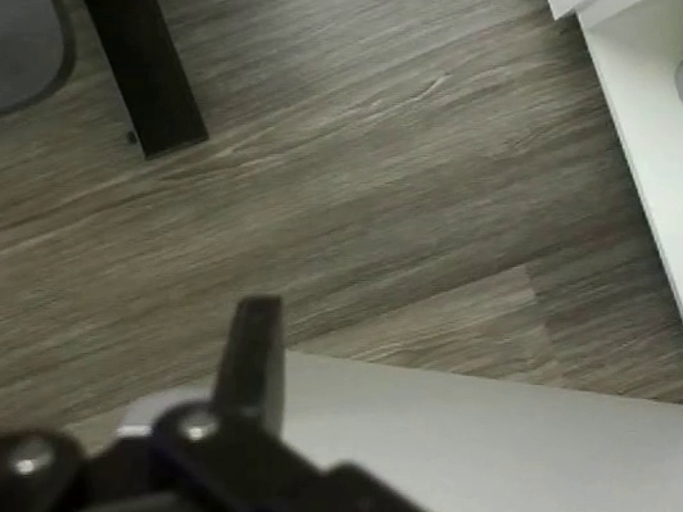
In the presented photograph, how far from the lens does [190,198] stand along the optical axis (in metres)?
1.154

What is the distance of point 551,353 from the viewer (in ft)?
3.930

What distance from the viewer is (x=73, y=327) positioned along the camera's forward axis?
117.6 cm

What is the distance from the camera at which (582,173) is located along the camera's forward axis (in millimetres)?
1157

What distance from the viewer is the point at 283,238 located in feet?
3.824

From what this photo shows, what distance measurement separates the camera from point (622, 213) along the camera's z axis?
3.824 feet

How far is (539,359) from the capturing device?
3.935 feet

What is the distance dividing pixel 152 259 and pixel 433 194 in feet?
1.167

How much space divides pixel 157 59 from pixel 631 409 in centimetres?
65.4

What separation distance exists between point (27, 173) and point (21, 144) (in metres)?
0.036

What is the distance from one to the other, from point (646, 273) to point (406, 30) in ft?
1.403

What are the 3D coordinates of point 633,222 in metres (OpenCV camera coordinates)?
(0.364, -0.042, 1.167)

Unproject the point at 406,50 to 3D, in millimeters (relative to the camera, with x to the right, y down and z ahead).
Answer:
(79, -249, 1130)

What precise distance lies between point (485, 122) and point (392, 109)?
11.6cm

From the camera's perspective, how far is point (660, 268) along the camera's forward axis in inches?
46.30

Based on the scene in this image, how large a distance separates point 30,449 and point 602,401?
0.987 metres

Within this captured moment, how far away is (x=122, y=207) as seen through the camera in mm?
1153

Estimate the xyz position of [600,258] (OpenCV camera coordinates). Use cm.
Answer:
(32.4, 0.3, 117.6)
